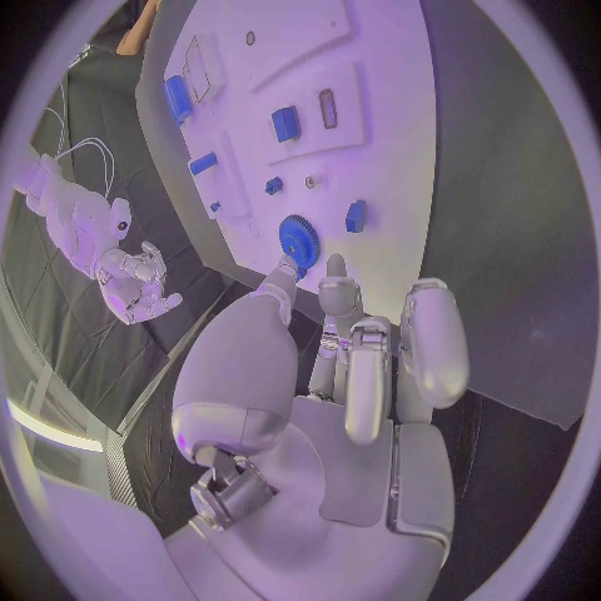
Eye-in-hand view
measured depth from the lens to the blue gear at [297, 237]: 19.4 centimetres
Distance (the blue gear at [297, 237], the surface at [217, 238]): 30.5 centimetres
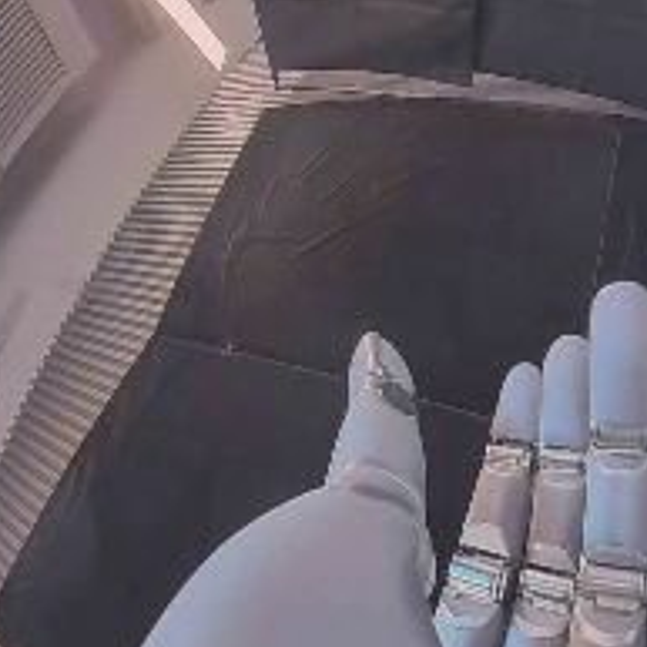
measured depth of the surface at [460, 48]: 117.4 centimetres
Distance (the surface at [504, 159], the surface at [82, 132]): 208.6 centimetres
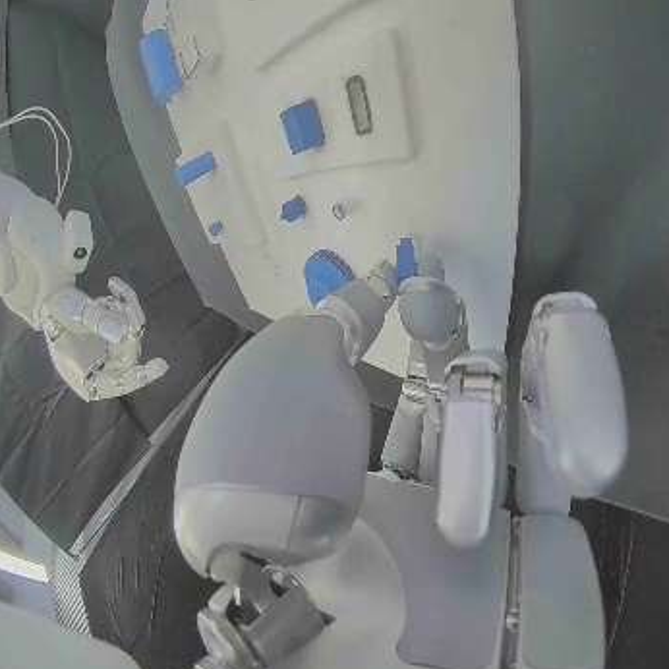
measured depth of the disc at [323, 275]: 21.2 centimetres
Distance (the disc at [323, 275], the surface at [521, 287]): 14.6 centimetres
